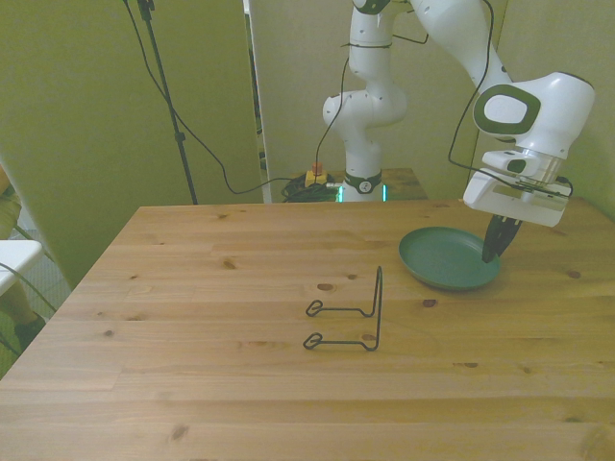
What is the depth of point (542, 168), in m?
0.637
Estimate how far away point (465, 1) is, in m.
0.678
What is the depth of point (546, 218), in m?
0.705
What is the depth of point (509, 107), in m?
0.642
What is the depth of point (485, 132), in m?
0.688
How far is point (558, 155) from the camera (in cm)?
62.9
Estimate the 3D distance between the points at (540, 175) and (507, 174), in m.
0.052
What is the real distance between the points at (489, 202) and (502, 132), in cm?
12.5
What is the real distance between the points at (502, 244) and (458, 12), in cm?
44.1
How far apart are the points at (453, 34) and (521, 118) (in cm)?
22.1
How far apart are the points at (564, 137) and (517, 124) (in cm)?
7.6
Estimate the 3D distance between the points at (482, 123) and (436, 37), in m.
0.204
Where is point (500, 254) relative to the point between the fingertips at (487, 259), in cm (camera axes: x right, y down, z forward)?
1.7, -1.2, -1.5
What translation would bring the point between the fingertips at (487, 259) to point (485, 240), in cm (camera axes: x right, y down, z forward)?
-0.9, -3.9, -1.0
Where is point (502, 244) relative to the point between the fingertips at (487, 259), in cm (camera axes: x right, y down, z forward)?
1.7, -3.2, -2.3
